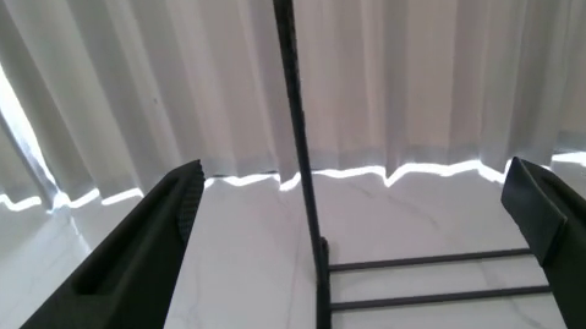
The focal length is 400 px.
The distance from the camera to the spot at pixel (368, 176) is one hundred fifty-five centimetres.
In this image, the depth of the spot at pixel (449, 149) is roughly one hundred fifty-three centimetres.
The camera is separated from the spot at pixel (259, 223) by one hundred thirty-eight centimetres.
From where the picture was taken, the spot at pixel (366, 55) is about one hundred thirty-nine centimetres away.
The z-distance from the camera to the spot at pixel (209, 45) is one hundred forty-three centimetres.
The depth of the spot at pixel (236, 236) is one hundred thirty-two centimetres.
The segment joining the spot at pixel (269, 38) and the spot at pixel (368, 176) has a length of sixty-three centimetres.
